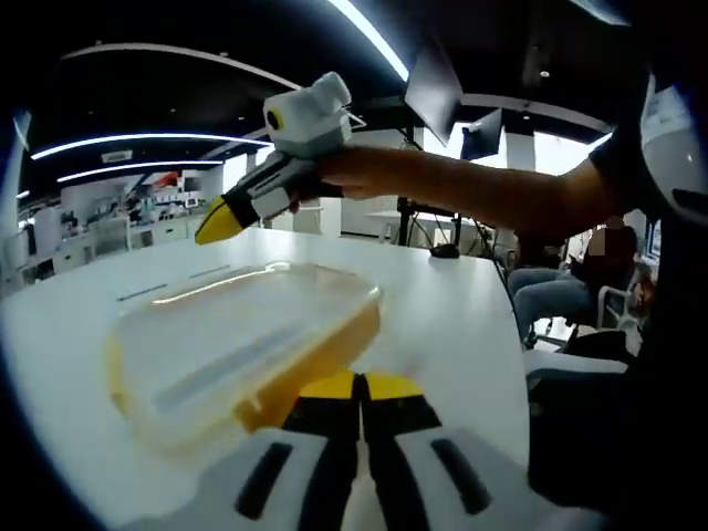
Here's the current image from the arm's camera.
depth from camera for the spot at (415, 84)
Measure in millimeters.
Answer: Depth: 572 millimeters.
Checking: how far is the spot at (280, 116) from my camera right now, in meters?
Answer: Close to 0.174 meters.
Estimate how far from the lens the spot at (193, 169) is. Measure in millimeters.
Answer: Maybe 5951 millimeters.
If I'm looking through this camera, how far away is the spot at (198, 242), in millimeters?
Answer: 184 millimeters.
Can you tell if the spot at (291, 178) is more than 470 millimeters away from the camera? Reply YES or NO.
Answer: NO
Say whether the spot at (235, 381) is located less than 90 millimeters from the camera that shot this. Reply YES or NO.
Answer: NO
